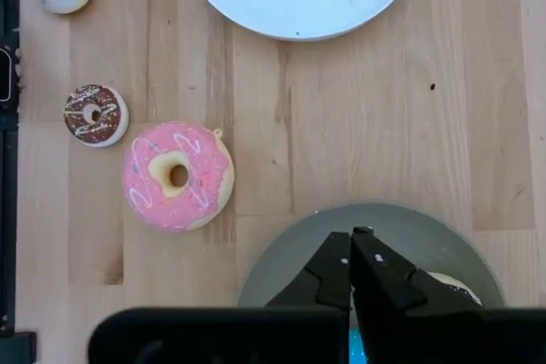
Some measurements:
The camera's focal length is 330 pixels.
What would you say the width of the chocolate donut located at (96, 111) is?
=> 4.7 cm
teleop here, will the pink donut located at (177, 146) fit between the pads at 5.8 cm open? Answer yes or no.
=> No
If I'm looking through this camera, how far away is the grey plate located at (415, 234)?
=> 25.1 cm
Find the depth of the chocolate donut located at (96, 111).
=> 25.7 cm
